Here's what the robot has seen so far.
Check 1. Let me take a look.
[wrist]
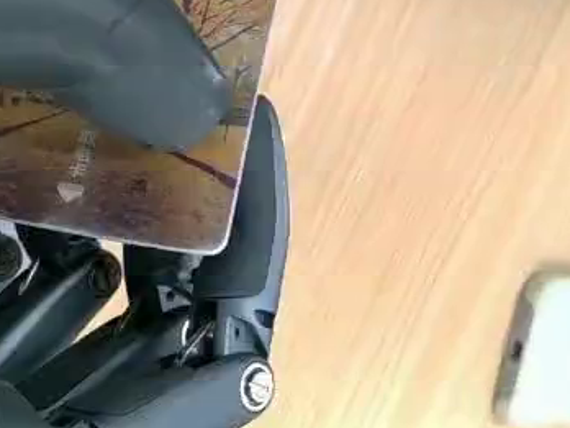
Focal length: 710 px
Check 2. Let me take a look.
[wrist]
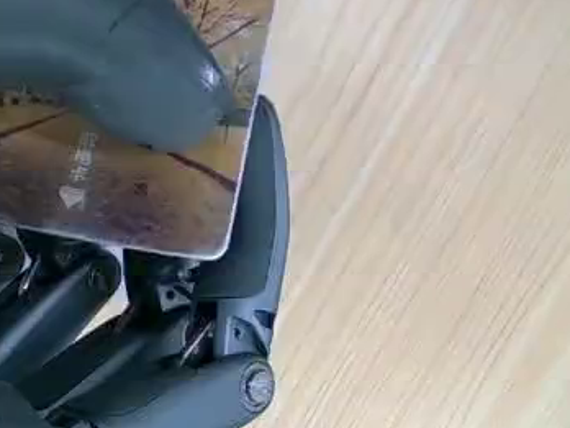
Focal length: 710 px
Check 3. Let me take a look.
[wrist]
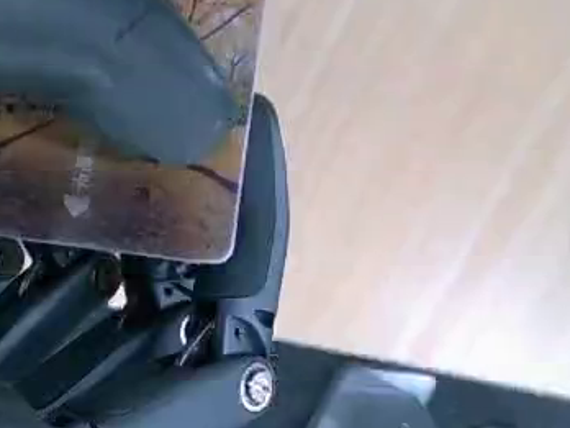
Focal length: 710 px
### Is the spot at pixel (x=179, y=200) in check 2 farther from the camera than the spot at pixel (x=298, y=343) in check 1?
Nope.

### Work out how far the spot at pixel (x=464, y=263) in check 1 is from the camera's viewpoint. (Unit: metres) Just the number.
0.327

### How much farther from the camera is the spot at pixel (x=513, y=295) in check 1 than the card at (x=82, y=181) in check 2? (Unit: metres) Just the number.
0.239

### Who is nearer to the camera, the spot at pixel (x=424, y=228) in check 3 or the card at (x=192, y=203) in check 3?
card at (x=192, y=203) in check 3

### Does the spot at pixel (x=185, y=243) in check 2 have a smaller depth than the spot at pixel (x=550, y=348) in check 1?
Yep.

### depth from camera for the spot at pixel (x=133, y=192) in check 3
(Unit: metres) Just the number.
0.116

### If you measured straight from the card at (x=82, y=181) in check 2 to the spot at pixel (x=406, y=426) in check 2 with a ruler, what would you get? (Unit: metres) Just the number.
0.198

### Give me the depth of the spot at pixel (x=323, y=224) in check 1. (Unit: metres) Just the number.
0.270

